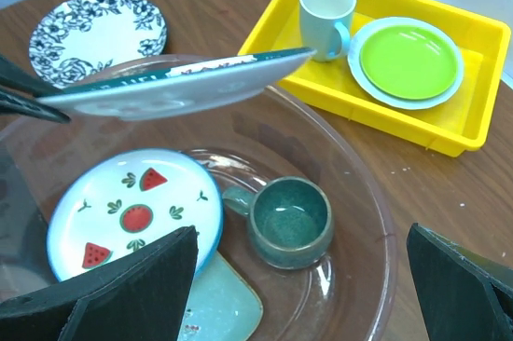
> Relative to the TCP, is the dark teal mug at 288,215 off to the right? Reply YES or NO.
NO.
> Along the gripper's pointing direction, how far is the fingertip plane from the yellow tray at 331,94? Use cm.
Roughly 34.8 centimeters.
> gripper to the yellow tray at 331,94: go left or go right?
Right.
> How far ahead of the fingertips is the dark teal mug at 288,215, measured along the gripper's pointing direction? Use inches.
Roughly 8.2 inches.
